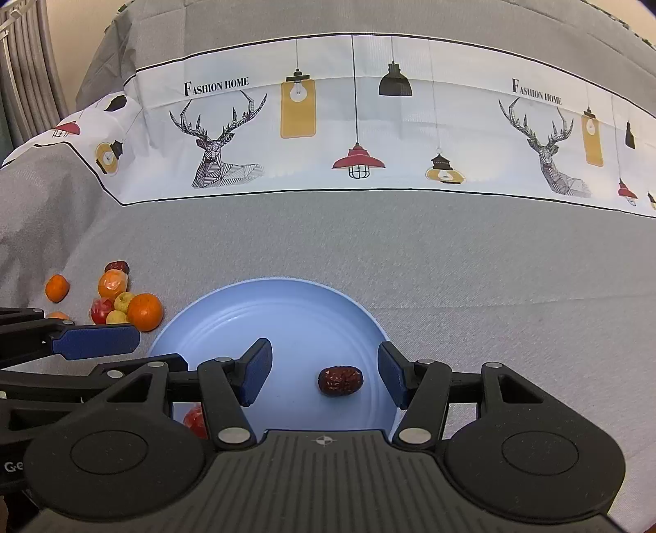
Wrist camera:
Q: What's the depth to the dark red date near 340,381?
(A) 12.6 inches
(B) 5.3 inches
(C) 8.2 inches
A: (C)
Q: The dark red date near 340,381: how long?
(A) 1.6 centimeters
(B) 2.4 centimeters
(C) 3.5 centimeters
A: (C)
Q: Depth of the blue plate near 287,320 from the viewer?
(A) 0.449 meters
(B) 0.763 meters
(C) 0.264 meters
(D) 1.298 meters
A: (C)
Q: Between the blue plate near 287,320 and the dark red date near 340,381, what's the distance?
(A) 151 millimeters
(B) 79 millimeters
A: (B)
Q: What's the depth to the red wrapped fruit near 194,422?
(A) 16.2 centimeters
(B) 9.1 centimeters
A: (A)
